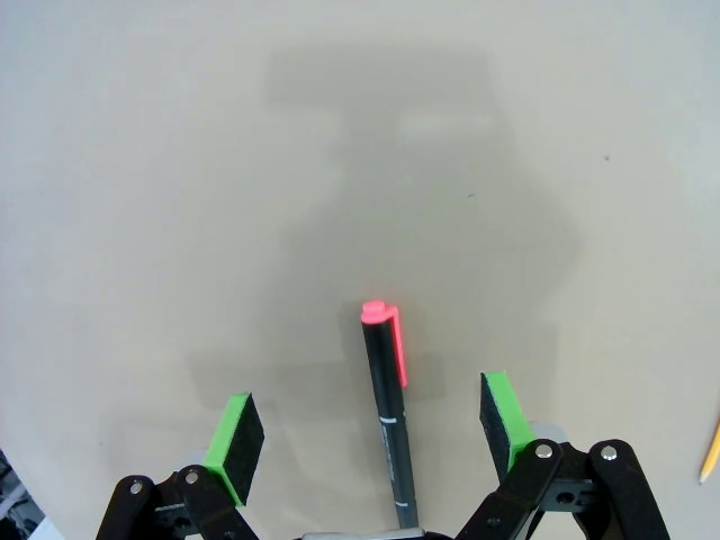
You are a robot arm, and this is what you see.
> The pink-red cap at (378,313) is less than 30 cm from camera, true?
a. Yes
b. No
a
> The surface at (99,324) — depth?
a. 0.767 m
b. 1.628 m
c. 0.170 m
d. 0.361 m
c
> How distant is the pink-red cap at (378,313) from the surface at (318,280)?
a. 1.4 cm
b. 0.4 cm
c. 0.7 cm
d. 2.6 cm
d
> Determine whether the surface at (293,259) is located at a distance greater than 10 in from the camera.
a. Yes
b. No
b
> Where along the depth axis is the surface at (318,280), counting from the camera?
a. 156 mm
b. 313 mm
a
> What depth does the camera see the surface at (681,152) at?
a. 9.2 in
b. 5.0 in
b
